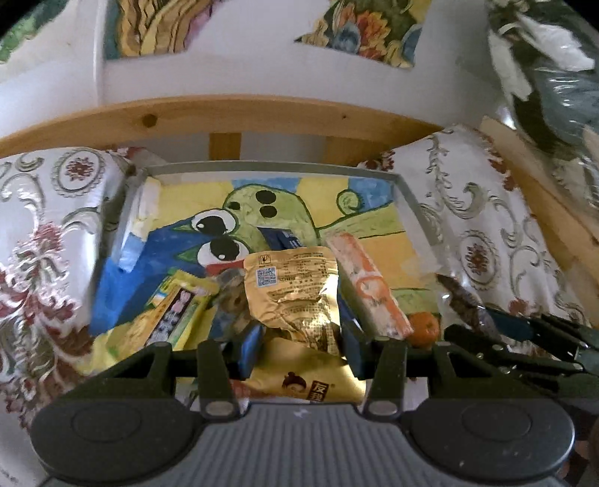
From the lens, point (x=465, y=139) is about 35 centimetres away.
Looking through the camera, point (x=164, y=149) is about 33 centimetres away.
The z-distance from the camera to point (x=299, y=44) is 33 centimetres.
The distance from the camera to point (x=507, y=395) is 5 centimetres.
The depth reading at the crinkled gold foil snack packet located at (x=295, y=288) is 15 centimetres.
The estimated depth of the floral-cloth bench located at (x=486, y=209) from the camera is 31 centimetres.
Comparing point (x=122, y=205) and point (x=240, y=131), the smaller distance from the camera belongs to point (x=122, y=205).
